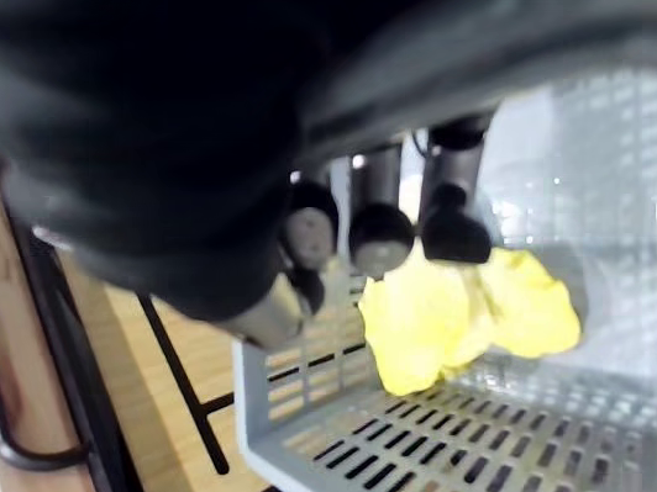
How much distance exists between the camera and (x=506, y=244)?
0.294 meters

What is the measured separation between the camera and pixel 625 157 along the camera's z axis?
0.239 meters

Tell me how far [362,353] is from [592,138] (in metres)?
0.231

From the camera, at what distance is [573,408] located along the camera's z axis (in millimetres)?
265

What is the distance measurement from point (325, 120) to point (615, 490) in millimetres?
260

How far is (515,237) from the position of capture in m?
0.289

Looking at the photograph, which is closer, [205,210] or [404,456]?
[205,210]

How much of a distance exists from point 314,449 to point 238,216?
253 millimetres

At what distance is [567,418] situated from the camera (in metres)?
0.259

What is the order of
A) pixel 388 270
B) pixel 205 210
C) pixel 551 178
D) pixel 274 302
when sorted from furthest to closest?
pixel 551 178 → pixel 388 270 → pixel 274 302 → pixel 205 210

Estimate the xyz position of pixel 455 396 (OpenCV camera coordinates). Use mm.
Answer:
(107, 127, 310)

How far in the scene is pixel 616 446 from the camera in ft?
0.757

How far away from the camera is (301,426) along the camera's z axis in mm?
285

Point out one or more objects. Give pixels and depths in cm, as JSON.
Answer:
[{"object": "yellow vegetable", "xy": [461, 311], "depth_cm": 27.8}]

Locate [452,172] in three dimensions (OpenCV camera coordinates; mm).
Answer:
(39, -23, 122)

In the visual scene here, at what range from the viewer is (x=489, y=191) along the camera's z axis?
0.297m

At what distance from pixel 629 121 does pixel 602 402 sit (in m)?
0.188

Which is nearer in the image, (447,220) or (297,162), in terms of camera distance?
(297,162)
